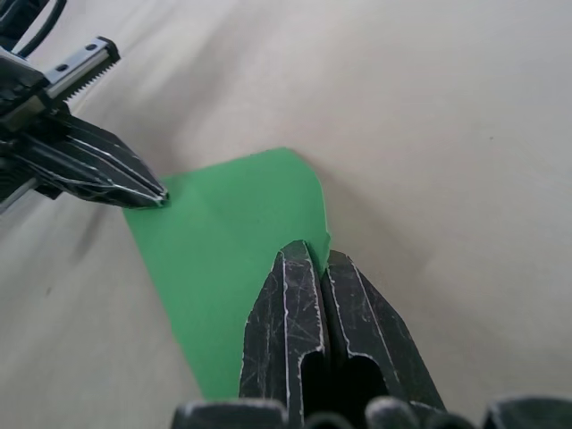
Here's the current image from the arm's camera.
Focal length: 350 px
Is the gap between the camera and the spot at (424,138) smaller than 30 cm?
yes

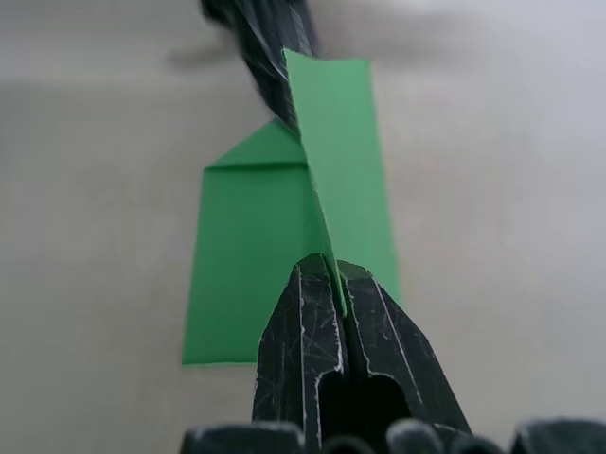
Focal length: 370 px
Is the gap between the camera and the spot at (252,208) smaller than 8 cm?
no

